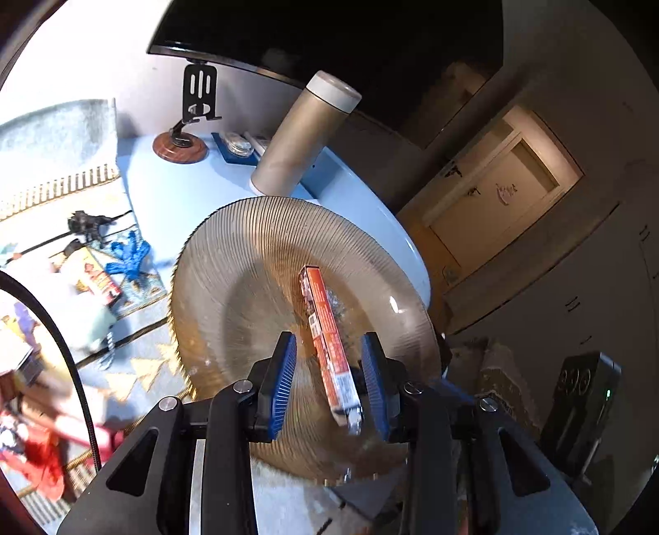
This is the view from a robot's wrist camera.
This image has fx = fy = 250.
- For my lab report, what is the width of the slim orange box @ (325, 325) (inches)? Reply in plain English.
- The real-world width of the slim orange box @ (325, 325) is close to 1.1 inches.
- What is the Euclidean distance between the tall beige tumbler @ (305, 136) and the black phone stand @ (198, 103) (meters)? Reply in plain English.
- Measured point to point, the tall beige tumbler @ (305, 136) and the black phone stand @ (198, 103) are 0.167 meters apart.
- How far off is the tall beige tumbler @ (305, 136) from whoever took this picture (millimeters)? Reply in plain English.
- Along the camera's viewing axis, the tall beige tumbler @ (305, 136) is 293 millimeters out.
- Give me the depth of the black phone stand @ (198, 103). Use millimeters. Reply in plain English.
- From where the picture was taken, the black phone stand @ (198, 103) is about 262 millimeters away.
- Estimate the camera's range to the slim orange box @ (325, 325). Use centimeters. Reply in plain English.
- Measured from the camera, the slim orange box @ (325, 325) is 25.0 centimeters away.
